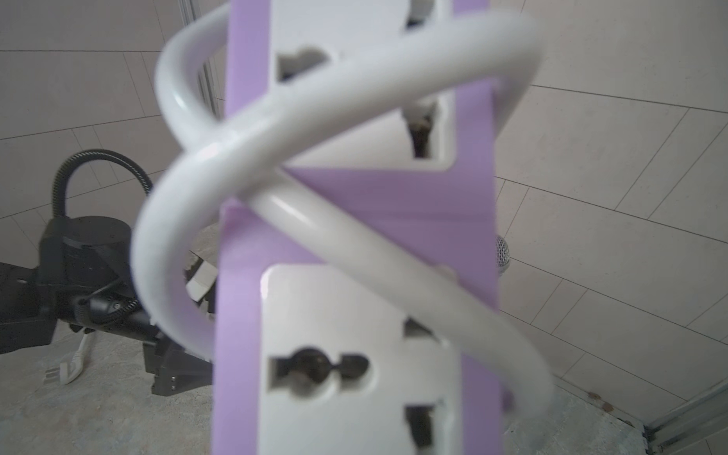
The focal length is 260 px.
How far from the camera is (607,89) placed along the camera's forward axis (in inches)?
14.64

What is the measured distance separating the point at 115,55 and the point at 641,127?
993mm

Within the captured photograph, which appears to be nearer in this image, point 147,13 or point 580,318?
point 580,318

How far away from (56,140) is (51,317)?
526mm

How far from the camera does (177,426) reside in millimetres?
402

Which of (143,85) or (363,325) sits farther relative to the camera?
(143,85)

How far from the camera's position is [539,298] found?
1.747 ft

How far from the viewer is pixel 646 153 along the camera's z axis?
0.383m

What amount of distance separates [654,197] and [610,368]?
31.9 cm

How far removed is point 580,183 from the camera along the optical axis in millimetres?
429

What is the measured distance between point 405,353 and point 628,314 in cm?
62.2

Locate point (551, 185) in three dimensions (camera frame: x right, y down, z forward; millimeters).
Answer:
(303, -62, 448)

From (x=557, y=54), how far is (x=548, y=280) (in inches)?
13.70

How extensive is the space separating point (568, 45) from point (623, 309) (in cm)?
40.8

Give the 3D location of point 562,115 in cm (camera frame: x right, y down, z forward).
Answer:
(28.5, -14.9, 40.4)

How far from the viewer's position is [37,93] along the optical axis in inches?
19.94

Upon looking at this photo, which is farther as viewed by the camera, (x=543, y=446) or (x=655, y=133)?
(x=543, y=446)

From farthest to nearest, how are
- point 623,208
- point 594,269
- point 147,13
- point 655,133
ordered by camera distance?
point 147,13
point 594,269
point 623,208
point 655,133

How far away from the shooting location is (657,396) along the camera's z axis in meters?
0.487

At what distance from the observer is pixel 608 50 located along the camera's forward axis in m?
0.358

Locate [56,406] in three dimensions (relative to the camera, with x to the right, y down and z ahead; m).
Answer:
(-0.524, 0.284, 0.403)

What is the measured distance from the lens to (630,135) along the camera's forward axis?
0.381m

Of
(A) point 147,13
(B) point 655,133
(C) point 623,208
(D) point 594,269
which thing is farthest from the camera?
(A) point 147,13
